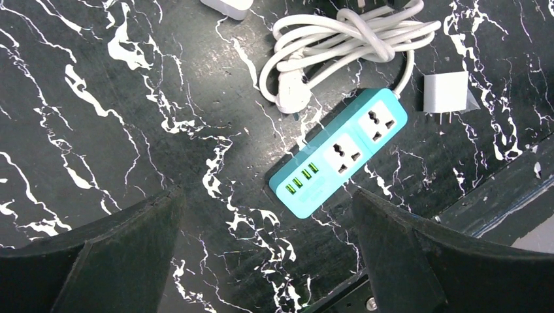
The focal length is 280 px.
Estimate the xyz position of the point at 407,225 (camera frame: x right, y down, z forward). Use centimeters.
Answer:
(4.5, 2.2, 9.2)

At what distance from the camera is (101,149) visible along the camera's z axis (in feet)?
0.879

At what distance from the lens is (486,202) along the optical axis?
387 mm

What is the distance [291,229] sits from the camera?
0.328 meters

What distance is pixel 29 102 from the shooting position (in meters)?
0.247

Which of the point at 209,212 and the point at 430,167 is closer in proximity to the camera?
the point at 209,212

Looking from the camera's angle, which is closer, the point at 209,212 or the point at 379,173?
the point at 209,212

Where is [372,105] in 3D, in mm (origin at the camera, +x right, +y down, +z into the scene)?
(102, -54, 285)

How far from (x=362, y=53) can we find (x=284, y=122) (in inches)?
3.94

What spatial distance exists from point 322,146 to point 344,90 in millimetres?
73

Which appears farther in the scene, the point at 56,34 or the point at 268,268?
the point at 268,268

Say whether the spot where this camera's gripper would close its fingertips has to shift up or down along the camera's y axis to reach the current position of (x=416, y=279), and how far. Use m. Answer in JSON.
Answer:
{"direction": "down", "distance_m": 0.019}

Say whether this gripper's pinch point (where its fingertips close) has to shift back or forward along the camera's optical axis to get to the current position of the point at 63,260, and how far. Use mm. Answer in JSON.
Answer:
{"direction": "back", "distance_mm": 85}

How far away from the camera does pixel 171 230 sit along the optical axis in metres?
0.132

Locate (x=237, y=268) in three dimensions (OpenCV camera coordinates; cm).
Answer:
(-4.0, 12.7, 32.5)

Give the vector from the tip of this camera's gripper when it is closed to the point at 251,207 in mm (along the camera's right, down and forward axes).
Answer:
(-20, 35, 163)

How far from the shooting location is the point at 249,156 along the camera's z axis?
300mm

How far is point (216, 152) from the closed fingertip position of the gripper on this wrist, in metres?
0.154

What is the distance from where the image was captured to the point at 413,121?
1.093 feet

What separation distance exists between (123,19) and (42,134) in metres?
0.127

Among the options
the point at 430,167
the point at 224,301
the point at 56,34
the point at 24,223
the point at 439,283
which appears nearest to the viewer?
the point at 439,283

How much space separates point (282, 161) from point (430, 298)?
237 millimetres

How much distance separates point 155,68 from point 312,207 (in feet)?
0.676

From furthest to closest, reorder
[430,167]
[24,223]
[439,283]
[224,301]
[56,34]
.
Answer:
[430,167]
[224,301]
[24,223]
[56,34]
[439,283]

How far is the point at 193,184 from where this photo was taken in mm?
294

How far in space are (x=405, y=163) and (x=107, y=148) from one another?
32.9 centimetres

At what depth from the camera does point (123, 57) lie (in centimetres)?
25.6
